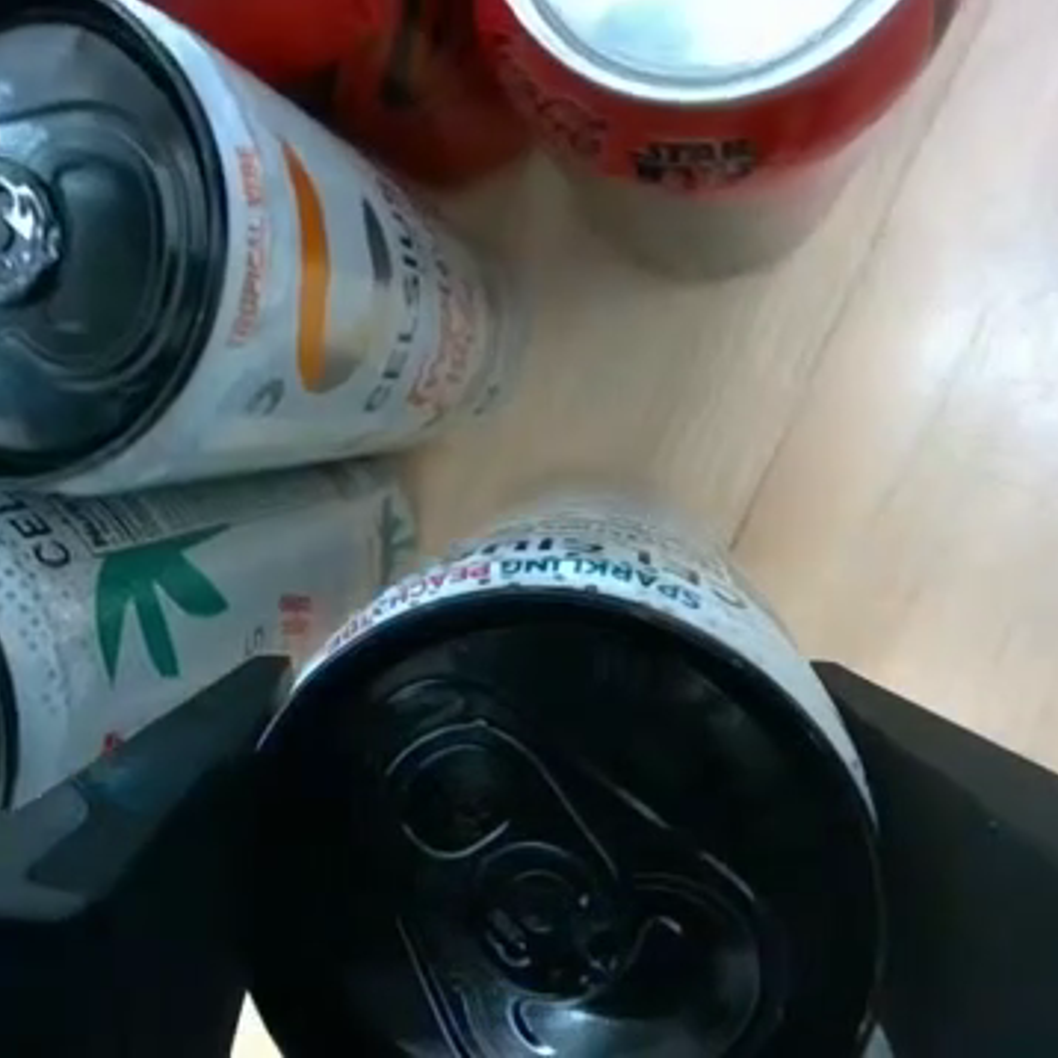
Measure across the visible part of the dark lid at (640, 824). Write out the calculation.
Real size ≈ 5.1 cm
Opposite edges: (258, 824), (873, 824)
Apparent size = 873 - 258 = 615 px
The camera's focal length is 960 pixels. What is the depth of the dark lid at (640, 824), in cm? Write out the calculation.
Depth = focal length * real size / apparent size = 960 * 5.1 / 615 = 8.0 cm
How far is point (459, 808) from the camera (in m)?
0.078
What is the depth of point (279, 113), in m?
0.110
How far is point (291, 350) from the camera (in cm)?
11.0
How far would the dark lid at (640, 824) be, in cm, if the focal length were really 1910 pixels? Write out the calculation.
Depth = focal length * real size / apparent size = 1910 * 5.1 / 615 = 15.8 cm
